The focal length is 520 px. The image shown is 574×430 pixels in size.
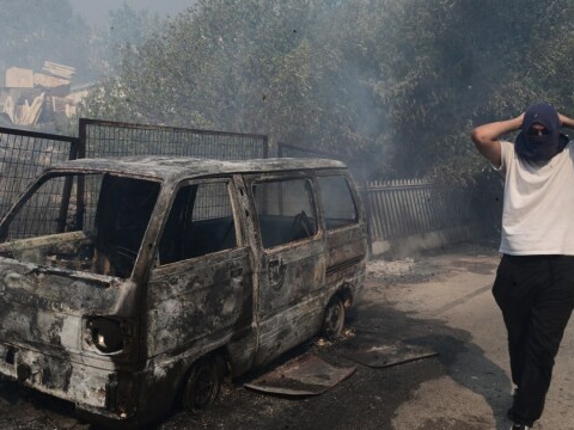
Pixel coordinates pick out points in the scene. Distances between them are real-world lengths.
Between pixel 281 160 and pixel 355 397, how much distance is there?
7.28 feet

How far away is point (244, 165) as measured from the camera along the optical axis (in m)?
4.33

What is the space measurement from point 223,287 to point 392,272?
20.2 feet

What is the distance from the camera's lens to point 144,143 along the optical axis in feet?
20.8

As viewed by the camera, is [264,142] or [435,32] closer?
[264,142]

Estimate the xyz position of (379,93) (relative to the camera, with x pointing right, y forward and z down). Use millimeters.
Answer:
(2028, 11423, -2658)

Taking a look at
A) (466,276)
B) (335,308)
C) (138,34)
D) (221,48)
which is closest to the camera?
(335,308)

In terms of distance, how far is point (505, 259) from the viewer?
363cm

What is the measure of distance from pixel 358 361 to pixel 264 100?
482 inches

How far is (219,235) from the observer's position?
488cm

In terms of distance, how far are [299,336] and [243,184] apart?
1594 mm

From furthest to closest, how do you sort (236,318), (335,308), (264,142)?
(264,142), (335,308), (236,318)

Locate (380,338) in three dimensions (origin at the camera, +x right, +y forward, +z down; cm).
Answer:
(105, 584, 139)

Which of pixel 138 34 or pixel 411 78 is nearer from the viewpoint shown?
pixel 411 78

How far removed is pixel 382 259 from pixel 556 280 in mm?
7237

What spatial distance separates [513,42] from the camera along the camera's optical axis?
1143cm

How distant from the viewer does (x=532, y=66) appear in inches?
450

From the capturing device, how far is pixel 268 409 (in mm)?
4069

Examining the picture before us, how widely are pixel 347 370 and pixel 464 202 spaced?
10.1 meters

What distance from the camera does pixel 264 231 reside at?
5646 mm

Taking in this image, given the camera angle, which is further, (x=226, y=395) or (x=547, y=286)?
(x=226, y=395)

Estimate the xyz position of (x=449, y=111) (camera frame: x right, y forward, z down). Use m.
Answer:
(3.56, 11.49, -2.27)

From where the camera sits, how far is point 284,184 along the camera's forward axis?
7633 millimetres
